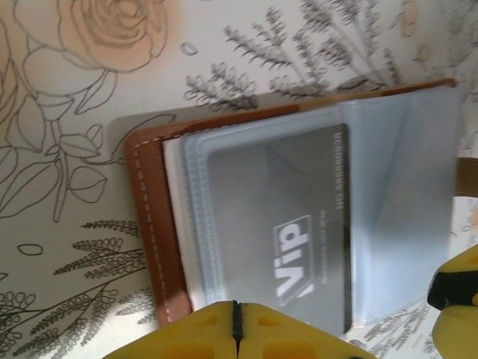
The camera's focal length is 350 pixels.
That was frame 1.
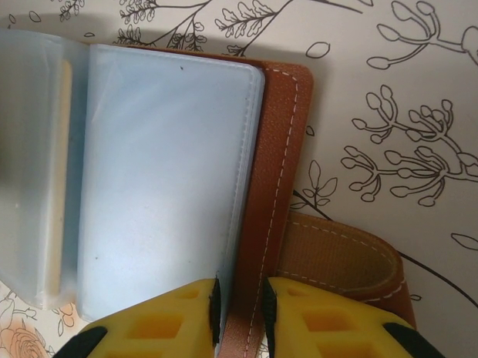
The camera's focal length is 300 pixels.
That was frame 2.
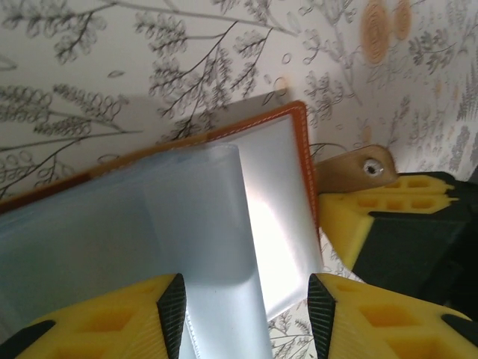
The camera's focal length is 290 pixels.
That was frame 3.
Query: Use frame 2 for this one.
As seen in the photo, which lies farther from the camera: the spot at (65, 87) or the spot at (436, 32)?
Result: spot at (65, 87)
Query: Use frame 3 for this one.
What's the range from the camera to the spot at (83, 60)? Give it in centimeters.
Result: 8.7
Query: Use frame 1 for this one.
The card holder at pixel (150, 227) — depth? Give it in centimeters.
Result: 9.7
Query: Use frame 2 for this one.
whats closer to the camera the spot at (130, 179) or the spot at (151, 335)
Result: spot at (151, 335)
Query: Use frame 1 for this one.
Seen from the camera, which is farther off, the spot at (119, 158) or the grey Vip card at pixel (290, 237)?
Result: grey Vip card at pixel (290, 237)
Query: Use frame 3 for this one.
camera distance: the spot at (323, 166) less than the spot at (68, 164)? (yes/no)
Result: No.
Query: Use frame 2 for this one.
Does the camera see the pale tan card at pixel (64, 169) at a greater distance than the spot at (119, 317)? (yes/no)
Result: Yes.
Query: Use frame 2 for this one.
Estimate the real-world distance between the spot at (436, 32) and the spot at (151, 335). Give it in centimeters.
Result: 9.8
